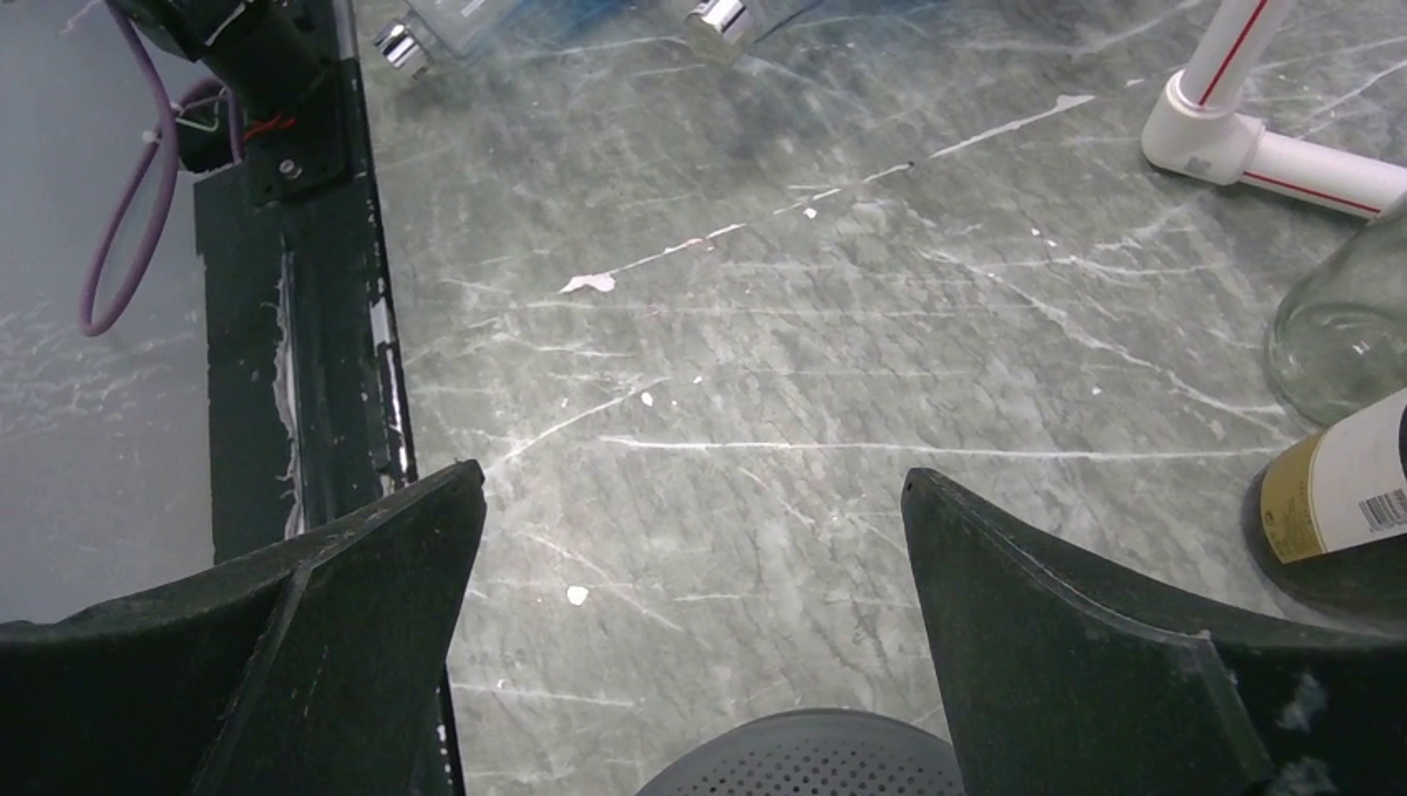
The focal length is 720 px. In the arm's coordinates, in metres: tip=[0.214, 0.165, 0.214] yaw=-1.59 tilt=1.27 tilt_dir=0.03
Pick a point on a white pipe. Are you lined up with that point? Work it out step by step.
White pipe: pixel (1301, 169)
Going straight down, the gripper lands at: (777, 601)
Gap right in the picture ≈ 0.264 m
Gap up in the picture ≈ 0.195 m
Picture right, in the arm's axes = (cos(yaw), sin(yaw)) = (cos(-1.59), sin(-1.59)) = (-0.019, -1.000)
Picture up, in the arm's axes = (-sin(yaw), cos(yaw)) = (1.000, -0.019)
Move = gap right × picture right + gap up × picture up = 0.264 × (-0.019, -1.000) + 0.195 × (1.000, -0.019) = (0.190, -0.268) m
Target = tip + move = (0.214, 0.165) + (0.190, -0.268) = (0.404, -0.103) m
Distance to move = √(0.190² + (-0.268)²) = 0.329 m
Lined up (within 0.02 m)? 0.329 ≥ 0.02, so no
